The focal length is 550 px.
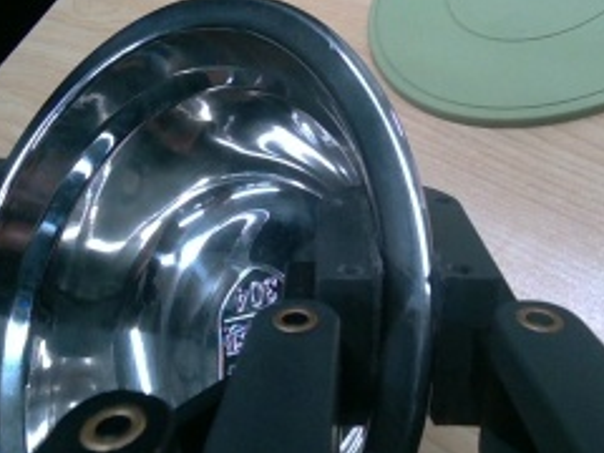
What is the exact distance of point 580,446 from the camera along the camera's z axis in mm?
50

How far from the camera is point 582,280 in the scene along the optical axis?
16.5cm

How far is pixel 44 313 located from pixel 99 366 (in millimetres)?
25

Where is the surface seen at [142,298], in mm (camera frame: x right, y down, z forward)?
(-52, 23, 184)

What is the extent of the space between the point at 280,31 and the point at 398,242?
57 mm

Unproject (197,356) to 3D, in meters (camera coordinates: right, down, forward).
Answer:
(-0.032, 0.040, 0.173)

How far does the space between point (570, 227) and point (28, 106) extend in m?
0.385

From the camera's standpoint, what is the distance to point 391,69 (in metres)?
0.243

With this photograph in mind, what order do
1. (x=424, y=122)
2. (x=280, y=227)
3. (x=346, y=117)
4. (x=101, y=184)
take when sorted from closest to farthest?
1. (x=346, y=117)
2. (x=280, y=227)
3. (x=101, y=184)
4. (x=424, y=122)

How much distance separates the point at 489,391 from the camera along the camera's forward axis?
0.074m

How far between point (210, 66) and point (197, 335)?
8.2 centimetres

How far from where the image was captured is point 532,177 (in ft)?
0.620

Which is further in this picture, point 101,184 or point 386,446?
point 101,184

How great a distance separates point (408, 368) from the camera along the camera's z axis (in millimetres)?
78

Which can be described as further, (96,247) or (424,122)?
(424,122)

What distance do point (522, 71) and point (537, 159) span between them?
40mm

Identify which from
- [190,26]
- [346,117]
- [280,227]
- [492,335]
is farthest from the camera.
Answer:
[280,227]

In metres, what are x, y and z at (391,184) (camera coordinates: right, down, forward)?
(0.014, -0.007, 0.085)

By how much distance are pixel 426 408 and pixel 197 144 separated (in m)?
0.121

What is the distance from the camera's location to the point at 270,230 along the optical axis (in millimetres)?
167

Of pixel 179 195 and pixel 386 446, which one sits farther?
pixel 179 195

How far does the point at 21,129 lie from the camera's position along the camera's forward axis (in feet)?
1.312

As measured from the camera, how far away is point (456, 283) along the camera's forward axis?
3.05 inches
